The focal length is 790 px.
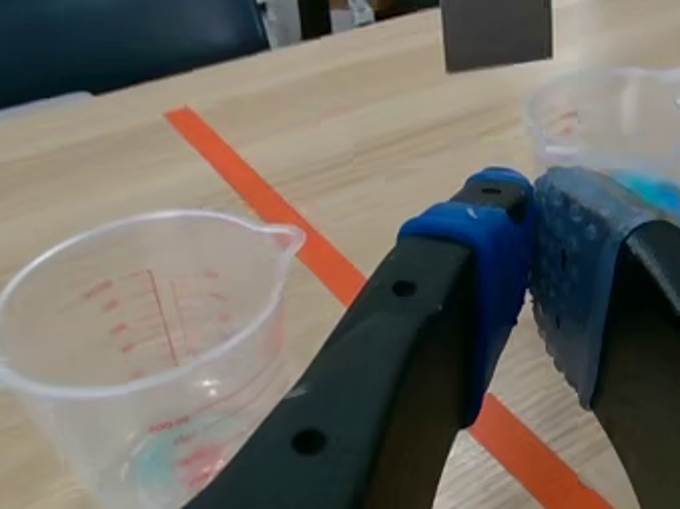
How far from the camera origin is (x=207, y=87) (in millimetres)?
618

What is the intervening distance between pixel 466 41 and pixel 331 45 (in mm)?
407

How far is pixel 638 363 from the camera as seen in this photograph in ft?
0.267

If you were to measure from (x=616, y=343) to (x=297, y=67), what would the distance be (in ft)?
1.902

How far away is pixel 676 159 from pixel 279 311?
196mm

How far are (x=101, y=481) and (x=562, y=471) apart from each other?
15.6 cm

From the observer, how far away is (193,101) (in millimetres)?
598

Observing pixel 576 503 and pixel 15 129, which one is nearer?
pixel 576 503

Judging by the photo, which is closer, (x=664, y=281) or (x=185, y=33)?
(x=664, y=281)

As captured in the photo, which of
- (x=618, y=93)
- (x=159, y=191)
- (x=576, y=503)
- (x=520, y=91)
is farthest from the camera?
(x=520, y=91)

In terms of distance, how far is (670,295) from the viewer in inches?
2.90

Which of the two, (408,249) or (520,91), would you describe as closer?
(408,249)

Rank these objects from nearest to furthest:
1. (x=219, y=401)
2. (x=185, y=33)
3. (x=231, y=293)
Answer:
(x=219, y=401) → (x=231, y=293) → (x=185, y=33)

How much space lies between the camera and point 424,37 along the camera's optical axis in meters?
0.672

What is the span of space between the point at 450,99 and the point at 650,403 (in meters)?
0.504

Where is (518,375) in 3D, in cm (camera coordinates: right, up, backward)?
(7.6, -5.1, -32.9)

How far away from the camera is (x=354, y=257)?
0.412 m

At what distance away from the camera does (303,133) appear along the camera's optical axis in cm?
53.8

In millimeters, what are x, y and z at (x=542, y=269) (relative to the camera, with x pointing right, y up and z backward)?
(28, -2, -105)

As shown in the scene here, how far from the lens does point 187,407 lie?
0.237 metres

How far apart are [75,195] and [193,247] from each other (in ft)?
0.743

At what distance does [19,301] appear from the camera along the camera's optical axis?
0.900 feet

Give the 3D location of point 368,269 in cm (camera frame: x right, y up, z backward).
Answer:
(1.5, -0.7, -40.2)
